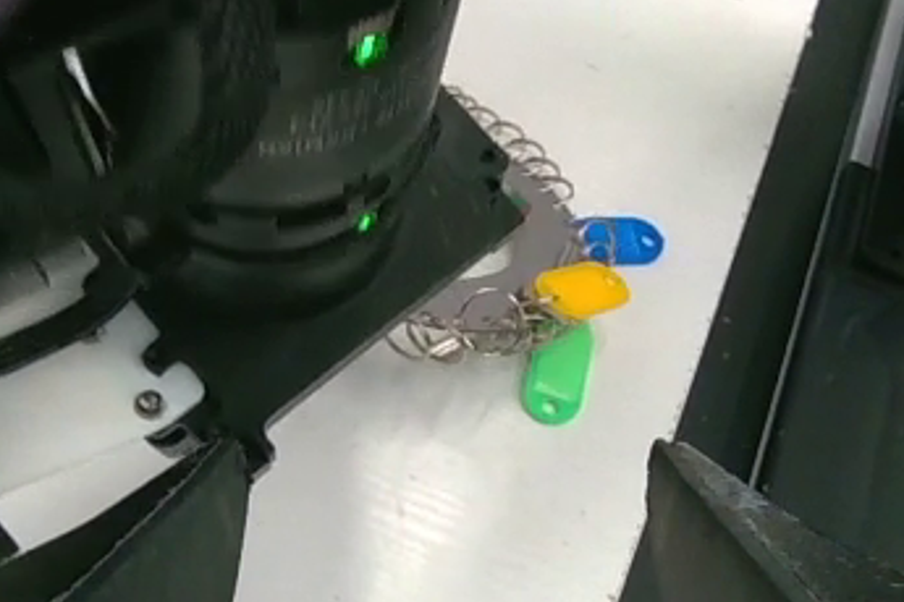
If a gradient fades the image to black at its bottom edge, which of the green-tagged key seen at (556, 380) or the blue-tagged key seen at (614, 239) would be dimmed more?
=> The green-tagged key
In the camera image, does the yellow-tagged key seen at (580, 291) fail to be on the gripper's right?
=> No
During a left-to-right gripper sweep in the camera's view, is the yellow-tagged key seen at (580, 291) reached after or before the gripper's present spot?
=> After
